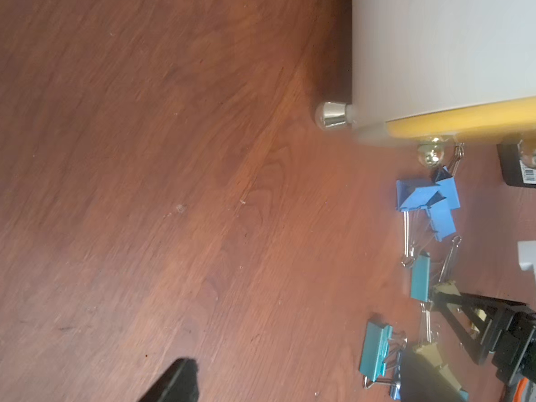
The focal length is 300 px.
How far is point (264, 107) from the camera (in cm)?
22.7
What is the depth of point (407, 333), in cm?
36.5
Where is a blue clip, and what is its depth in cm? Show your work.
Position in the image: (421, 267)
Opposite edges: (419, 300), (421, 253)
Size in the image = sqrt((421 - 419)^2 + (300 - 253)^2) = 47 px
Real size ≈ 5.3 cm
Depth = focal length * real size / size in the image = 300 * 5.3 / 47 = 33.8 cm
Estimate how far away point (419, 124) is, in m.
0.149
